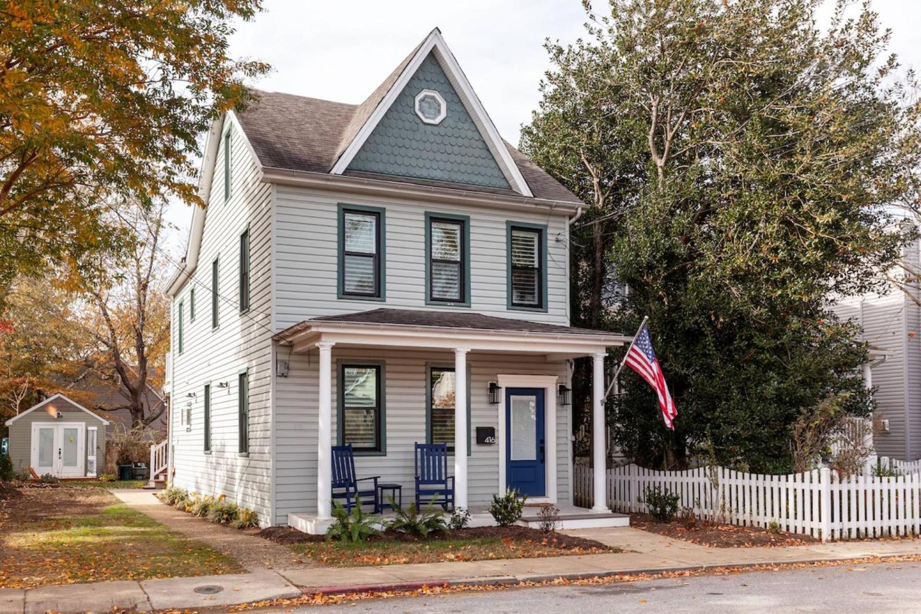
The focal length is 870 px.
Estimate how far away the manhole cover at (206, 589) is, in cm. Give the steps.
Opposite edges: (193, 589), (223, 589)
Physical size ≈ 33.3 cm
Size in the image = 223 - 193 = 30 px
Distance from the camera = focal length × physical size / size in the image = 870 × 33.3 / 30 = 965.7 cm
